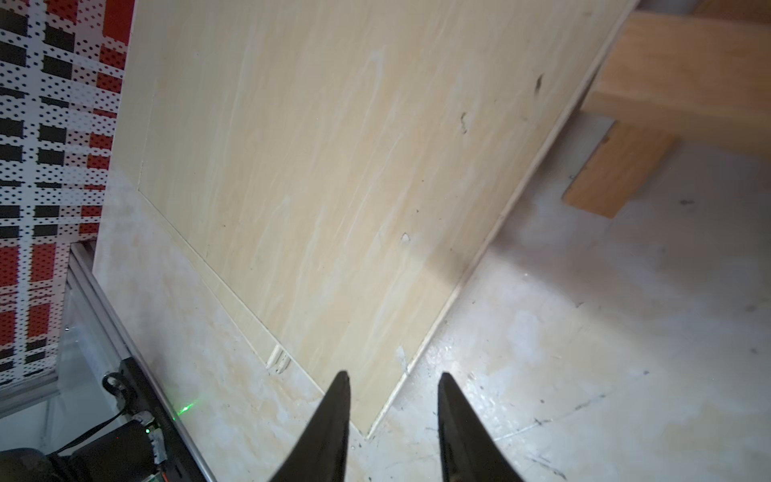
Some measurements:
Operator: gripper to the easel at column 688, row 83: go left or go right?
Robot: To center on the easel at column 688, row 83, the arm must translate right.
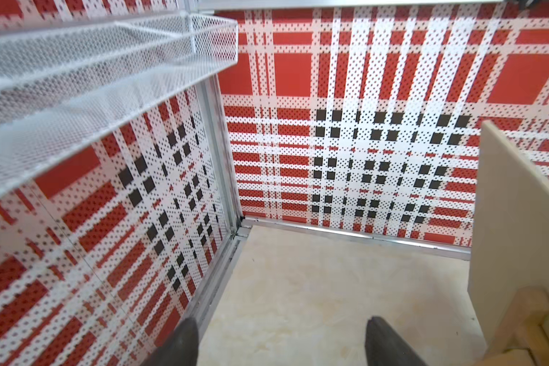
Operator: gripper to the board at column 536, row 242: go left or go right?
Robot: To center on the board at column 536, row 242, the arm must translate right.
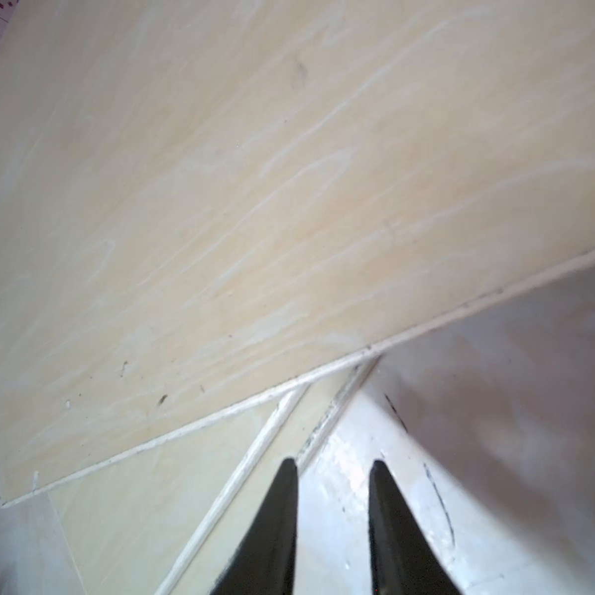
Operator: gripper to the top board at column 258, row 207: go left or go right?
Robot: To center on the top board at column 258, row 207, the arm must translate left.
